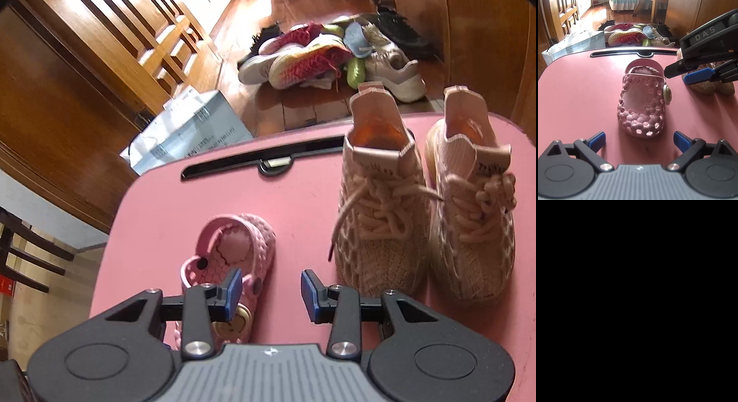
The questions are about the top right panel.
Find the difference in distance from the camera, the white paper bag @ (575, 44) versus the tabletop @ (575, 100). (in cm) Roughly is fine.
Answer: 13 cm
distance from camera to the pink clog @ (642, 101), in cm? Roughly is fine.
Answer: 15 cm
Say the depth of the spot at pixel (586, 125). (in cm) Roughly is fine.
Answer: 16 cm
Estimate the distance from the camera to the spot at pixel (608, 13). (in cm) Roughly is fine.
Answer: 162 cm
is the camera less than 20 cm away from the spot at pixel (634, 157)
Return a boolean.
Answer: true
